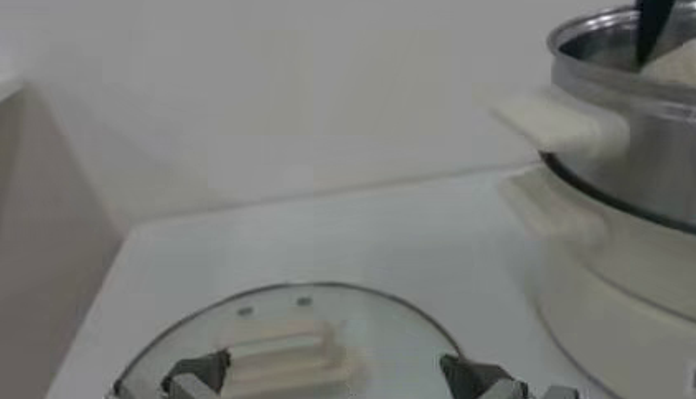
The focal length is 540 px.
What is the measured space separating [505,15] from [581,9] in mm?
85

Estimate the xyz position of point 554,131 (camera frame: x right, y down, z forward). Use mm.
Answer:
(112, -37, 304)

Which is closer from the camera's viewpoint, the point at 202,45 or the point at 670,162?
the point at 670,162

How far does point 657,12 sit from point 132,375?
18.12 inches

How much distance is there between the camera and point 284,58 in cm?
63.2

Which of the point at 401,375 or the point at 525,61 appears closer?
the point at 401,375

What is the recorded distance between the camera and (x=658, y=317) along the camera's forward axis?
32.0 centimetres

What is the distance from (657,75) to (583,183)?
145 mm

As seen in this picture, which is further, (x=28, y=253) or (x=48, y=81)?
(x=28, y=253)

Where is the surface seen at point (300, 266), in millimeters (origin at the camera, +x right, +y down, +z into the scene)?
(-50, 70, 560)

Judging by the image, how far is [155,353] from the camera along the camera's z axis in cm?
45.3

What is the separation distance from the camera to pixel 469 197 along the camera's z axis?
2.137 ft

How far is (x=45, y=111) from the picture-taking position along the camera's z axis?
633 millimetres

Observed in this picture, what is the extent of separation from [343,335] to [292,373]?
3.28 inches

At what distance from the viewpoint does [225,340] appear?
1.236 ft

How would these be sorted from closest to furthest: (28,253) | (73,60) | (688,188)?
(688,188) → (73,60) → (28,253)

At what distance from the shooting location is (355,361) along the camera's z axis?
385mm

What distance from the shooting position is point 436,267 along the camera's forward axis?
533 millimetres

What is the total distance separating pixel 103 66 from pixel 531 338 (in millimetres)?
536

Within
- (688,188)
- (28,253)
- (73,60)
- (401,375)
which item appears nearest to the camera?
(688,188)

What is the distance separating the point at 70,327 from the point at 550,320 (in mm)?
665

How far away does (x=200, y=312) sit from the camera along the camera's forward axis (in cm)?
49.9

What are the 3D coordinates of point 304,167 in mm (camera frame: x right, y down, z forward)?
(-57, -40, 691)
